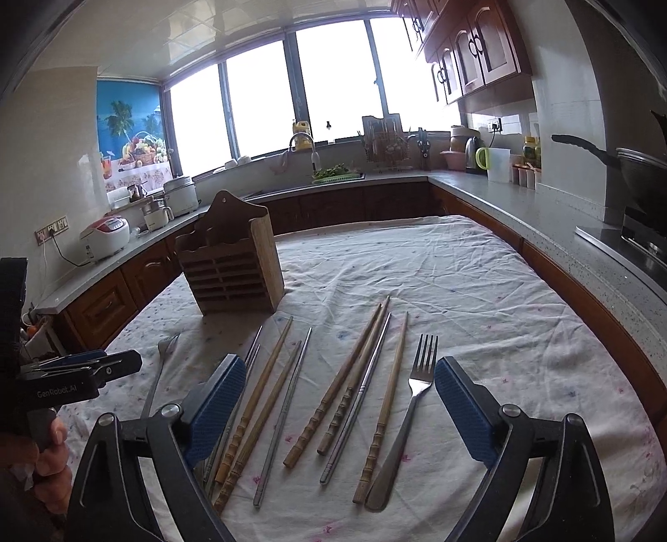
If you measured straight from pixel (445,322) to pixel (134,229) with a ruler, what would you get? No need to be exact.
191 cm
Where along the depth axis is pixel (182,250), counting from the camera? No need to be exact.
35 cm
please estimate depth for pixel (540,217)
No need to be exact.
44 cm
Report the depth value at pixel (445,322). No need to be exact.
29 cm
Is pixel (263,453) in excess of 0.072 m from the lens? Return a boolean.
true
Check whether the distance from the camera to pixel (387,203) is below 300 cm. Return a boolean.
true
